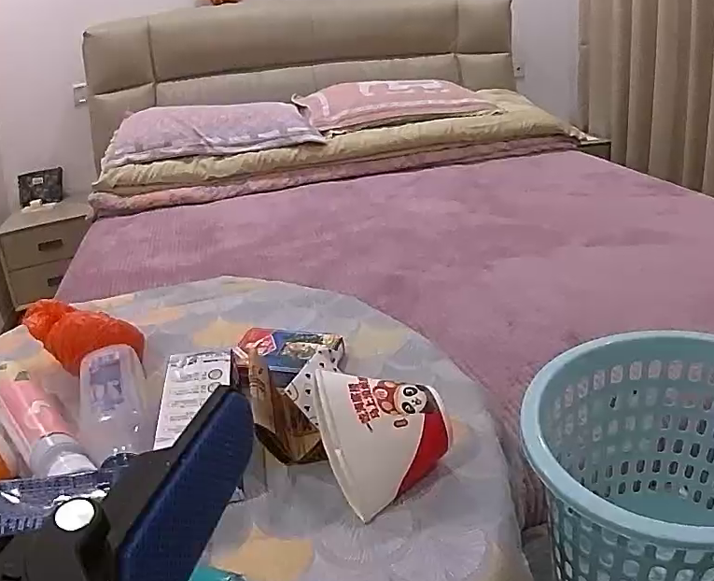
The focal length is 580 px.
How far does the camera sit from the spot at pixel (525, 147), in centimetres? It's 196.6 centimetres away.
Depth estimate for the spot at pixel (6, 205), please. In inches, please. Looks like 88.2 inches.
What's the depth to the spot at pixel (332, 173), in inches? Its depth is about 70.6 inches.
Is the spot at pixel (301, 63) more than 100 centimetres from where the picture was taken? Yes
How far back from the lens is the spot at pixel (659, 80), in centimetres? The depth is 205.8 centimetres.
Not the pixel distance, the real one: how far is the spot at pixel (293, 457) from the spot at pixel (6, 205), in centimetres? Looks like 247.5 centimetres.
